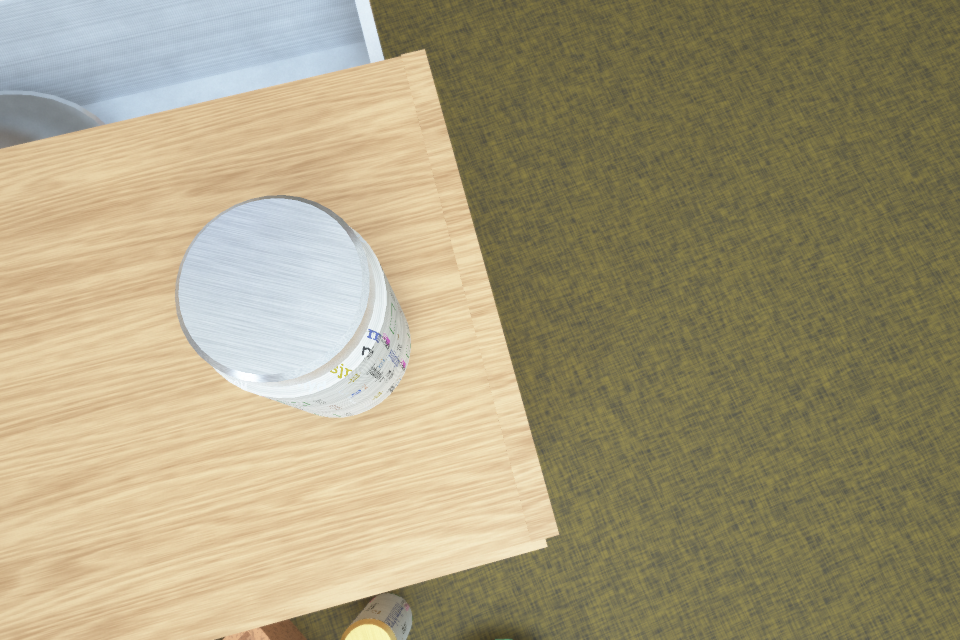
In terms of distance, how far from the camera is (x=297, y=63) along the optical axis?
0.502 m

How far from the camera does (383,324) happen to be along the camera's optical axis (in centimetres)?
21.8

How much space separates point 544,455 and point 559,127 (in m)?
0.410

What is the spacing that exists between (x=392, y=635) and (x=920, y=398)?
0.641m

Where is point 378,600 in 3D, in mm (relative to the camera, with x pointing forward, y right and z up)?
(672, -103, -286)

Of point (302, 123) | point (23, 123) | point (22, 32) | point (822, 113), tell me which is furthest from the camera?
point (822, 113)

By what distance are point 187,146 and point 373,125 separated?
0.301ft

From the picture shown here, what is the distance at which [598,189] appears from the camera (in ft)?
2.692

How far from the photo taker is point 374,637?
0.581m

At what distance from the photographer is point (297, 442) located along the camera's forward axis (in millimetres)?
293

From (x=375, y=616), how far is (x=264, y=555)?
357 millimetres

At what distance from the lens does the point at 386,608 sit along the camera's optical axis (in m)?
0.638

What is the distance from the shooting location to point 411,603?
71.3cm

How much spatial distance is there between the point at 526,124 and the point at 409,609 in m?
0.589

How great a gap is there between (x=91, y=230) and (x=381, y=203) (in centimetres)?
13.9

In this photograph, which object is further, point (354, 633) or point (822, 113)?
point (822, 113)

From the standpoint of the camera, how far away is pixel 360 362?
21.4 centimetres

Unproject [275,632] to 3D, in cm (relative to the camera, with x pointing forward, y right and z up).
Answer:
(65.7, -20.4, -31.1)

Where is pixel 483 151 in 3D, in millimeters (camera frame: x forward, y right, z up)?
(832, 4, 212)

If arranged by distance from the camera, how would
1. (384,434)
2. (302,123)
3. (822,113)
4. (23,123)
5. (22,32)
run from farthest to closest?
1. (822,113)
2. (23,123)
3. (22,32)
4. (302,123)
5. (384,434)

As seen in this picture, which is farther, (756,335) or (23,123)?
(756,335)

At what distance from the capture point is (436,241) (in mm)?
314
